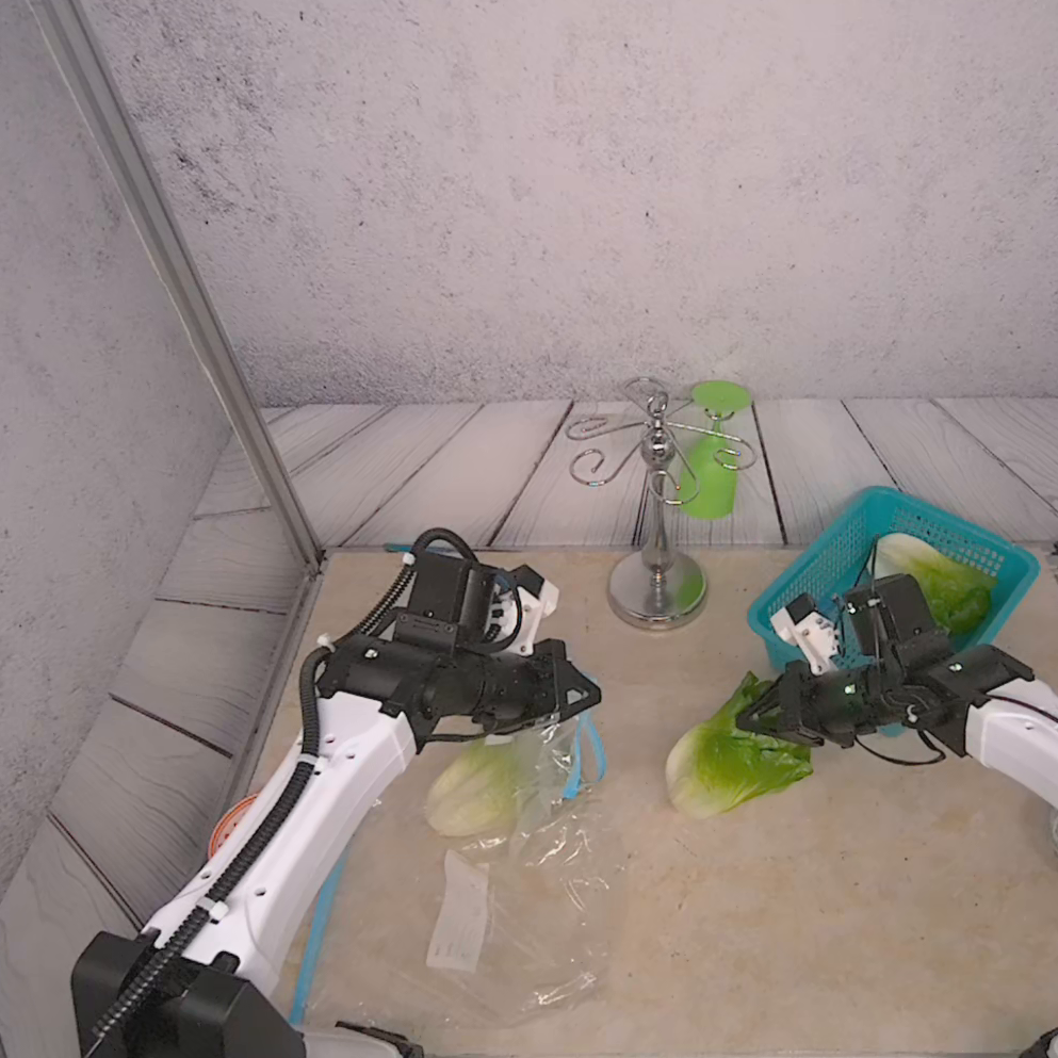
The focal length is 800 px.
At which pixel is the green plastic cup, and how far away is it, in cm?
(709, 473), 108.3 cm
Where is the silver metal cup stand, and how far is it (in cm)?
(665, 458), 97.6 cm
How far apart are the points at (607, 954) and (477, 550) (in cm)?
65.8
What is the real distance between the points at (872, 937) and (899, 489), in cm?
64.3
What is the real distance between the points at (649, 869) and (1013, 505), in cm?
77.8
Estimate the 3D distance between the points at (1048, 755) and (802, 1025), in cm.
43.2
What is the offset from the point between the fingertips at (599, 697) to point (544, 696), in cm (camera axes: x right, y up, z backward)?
-4.0, 1.1, 9.5
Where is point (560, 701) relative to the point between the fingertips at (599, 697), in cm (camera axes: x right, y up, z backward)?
-2.5, 0.8, 10.7
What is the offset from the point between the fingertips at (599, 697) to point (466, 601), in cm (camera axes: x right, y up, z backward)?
-9.4, 9.1, 15.1
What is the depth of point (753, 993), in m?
0.828
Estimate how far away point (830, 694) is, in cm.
74.2
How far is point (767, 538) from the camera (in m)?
1.267
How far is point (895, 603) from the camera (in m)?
0.673
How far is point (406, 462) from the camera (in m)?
1.156
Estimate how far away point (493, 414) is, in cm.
109.5
